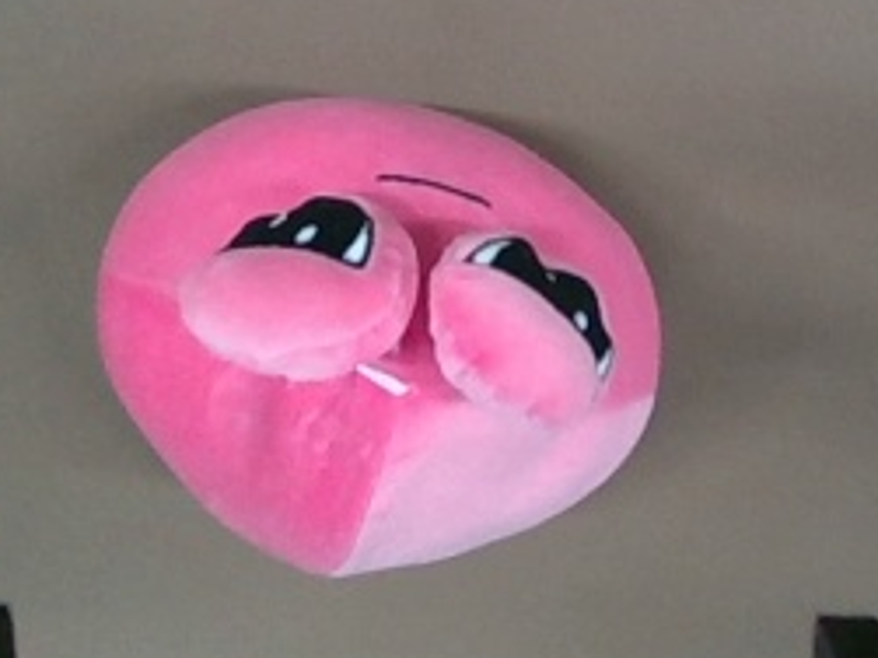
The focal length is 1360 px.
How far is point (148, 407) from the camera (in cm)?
42.4
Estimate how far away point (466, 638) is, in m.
0.564
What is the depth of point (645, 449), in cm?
54.2
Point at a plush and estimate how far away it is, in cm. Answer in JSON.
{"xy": [383, 334], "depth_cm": 34.0}
